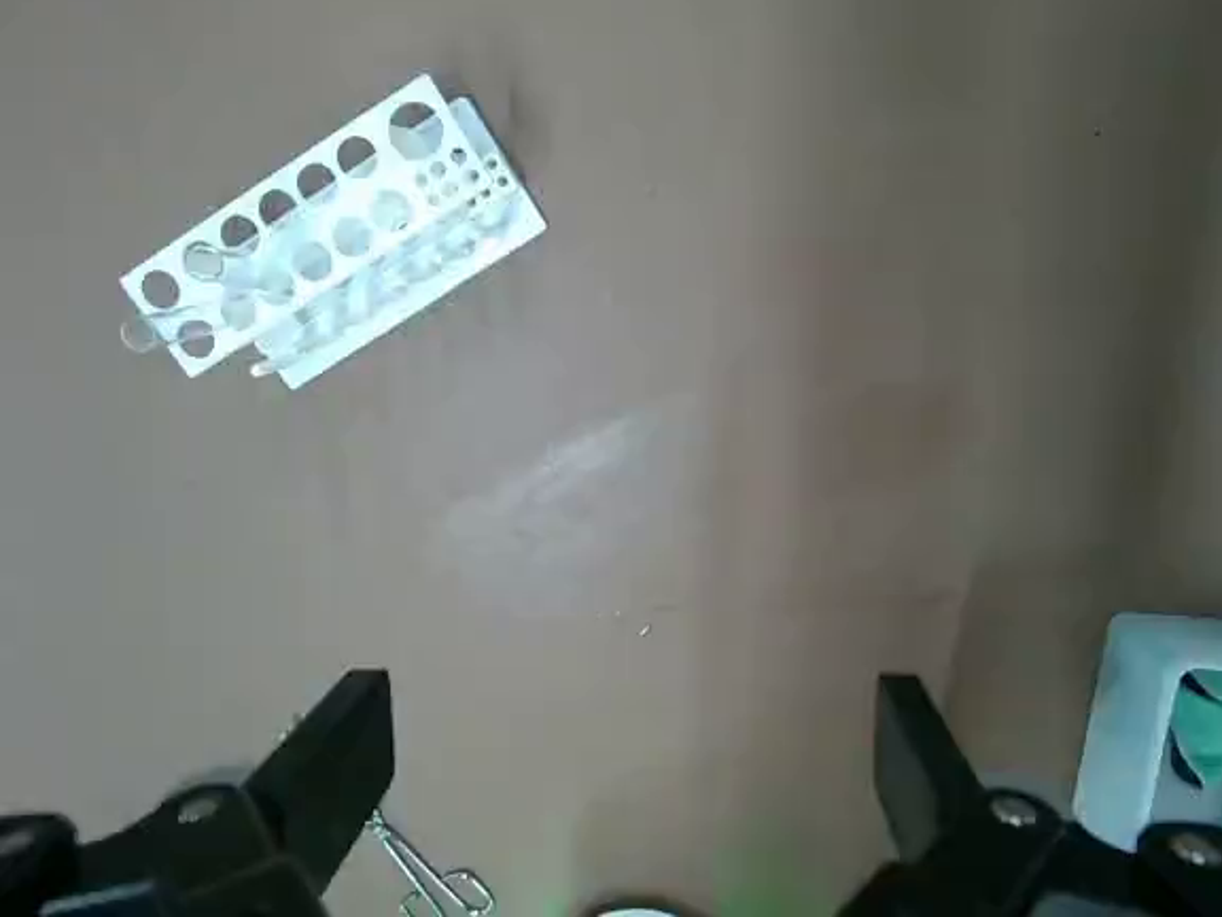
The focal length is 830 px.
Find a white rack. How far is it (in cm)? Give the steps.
Pixel: (323, 240)
Edge pixels: (170, 353), (497, 144)
Size in pixels = √((497 − 170)² + (353 − 144)²) = 388 px
Actual size ≈ 24.0 cm
Distance from the camera = focal length × actual size / size in pixels = 830 × 24.0 / 388 = 51.3 cm
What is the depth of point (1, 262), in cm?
57.2
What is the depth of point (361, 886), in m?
0.697
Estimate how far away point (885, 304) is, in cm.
57.5
